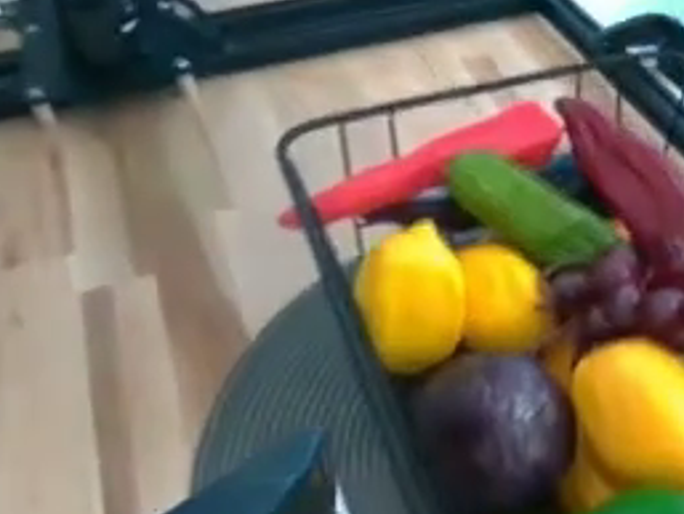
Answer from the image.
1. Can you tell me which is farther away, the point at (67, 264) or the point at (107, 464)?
the point at (67, 264)
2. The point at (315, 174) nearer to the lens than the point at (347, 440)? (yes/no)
no
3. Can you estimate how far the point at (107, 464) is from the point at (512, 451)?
roughly 224 mm
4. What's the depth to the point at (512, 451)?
roughly 316 mm
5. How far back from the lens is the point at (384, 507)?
roughly 407 mm
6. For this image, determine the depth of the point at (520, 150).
roughly 425 mm
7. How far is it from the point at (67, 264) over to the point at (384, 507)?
roughly 274 mm
